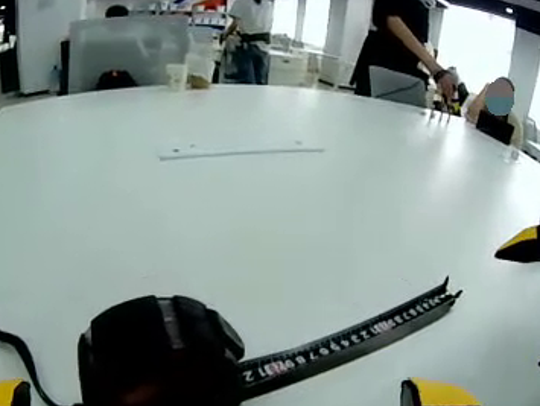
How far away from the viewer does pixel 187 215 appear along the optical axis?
0.352 m

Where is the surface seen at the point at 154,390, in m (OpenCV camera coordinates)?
(-0.048, 0.080, 0.115)

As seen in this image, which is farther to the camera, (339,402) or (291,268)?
(291,268)

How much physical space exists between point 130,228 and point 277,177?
231mm

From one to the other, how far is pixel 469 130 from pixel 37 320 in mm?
1753

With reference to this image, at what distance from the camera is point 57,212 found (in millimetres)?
318

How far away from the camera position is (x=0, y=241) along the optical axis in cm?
25.7

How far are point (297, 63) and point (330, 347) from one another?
3.945m

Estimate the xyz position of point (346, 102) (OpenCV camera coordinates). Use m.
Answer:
(0.285, -0.371, 1.128)

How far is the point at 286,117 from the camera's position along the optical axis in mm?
777

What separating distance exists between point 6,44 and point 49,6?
979 millimetres

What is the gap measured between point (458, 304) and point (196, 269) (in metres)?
0.275

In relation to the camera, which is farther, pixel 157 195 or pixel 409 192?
pixel 409 192

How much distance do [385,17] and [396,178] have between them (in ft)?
4.565

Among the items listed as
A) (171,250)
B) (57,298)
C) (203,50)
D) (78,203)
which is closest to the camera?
(57,298)

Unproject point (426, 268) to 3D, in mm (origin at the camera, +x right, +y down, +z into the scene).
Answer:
(184, 70, 337)

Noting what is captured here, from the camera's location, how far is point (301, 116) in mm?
817

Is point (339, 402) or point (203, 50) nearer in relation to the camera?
point (339, 402)

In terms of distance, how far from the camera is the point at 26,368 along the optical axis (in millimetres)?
147

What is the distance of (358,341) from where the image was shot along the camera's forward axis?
0.737 feet

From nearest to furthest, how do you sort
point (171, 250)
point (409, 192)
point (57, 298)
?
point (57, 298)
point (171, 250)
point (409, 192)

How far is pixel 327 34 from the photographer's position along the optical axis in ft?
19.242

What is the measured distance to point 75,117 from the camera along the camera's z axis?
631 millimetres
